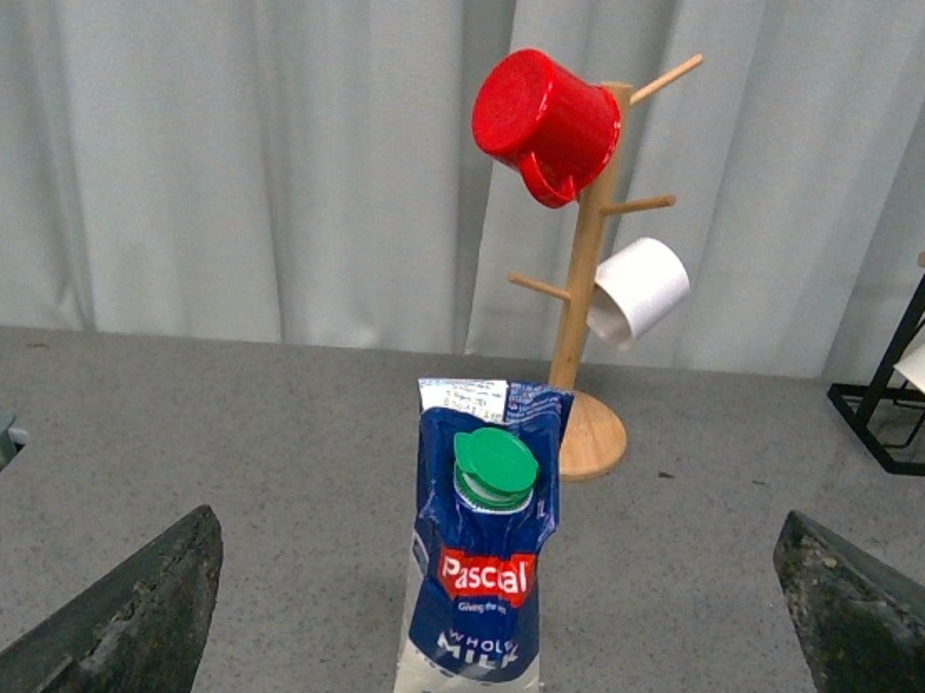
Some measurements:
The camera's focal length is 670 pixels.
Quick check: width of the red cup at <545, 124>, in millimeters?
91 millimeters

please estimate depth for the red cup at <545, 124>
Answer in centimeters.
39.0 centimeters

